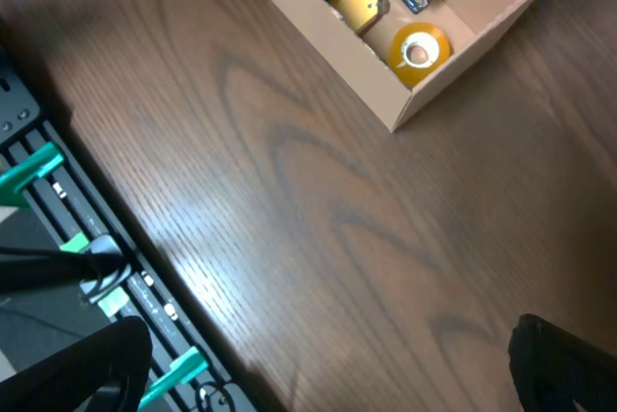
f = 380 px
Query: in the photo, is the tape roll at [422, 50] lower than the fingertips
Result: Nope.
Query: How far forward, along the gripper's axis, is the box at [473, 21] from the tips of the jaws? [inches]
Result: Looks like 13.5 inches.
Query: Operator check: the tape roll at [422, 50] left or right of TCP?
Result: It's right for the tape roll at [422, 50].
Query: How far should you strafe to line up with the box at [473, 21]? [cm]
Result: Probably 14.5 centimetres right.
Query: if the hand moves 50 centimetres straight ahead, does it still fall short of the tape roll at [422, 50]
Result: nope
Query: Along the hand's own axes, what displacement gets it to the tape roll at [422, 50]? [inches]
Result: Move 3.6 inches right, 2.3 inches up and 12.5 inches forward.
